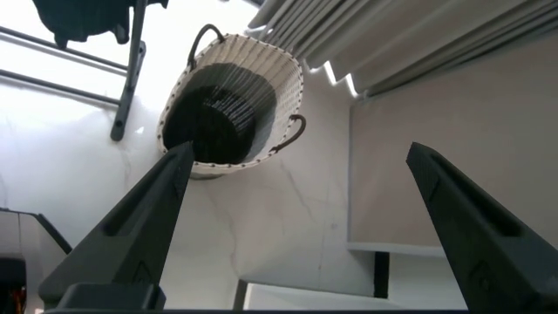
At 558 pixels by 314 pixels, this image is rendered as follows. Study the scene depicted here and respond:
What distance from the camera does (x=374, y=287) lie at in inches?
57.65

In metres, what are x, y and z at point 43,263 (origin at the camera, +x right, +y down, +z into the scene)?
(-0.549, 0.248, 0.645)

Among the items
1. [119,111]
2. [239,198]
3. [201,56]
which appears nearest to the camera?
[201,56]

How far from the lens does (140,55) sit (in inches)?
40.41

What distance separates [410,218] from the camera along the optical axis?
1.237 metres

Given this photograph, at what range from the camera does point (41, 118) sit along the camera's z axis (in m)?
0.877

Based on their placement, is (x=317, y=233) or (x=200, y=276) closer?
(x=200, y=276)

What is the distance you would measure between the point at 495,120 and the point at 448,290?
71.7 cm

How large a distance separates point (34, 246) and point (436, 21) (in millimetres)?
1566

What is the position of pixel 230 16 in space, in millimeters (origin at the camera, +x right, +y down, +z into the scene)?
(-225, -653, 1302)

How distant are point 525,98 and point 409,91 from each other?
18.15 inches

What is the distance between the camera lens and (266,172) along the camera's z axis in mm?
1268

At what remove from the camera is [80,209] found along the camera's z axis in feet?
2.920

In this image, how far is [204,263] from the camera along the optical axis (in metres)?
1.066

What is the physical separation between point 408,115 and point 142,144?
1179 millimetres

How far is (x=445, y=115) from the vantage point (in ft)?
4.045

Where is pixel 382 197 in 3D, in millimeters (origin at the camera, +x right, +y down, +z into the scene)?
(497, 195, 1359)

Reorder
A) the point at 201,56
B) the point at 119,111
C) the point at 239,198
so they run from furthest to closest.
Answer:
the point at 239,198 → the point at 119,111 → the point at 201,56

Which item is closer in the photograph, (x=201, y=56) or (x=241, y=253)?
(x=201, y=56)

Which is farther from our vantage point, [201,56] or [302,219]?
[302,219]

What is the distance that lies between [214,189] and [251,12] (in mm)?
870

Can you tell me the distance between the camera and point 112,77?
1001 millimetres

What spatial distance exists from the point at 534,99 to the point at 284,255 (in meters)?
1.124
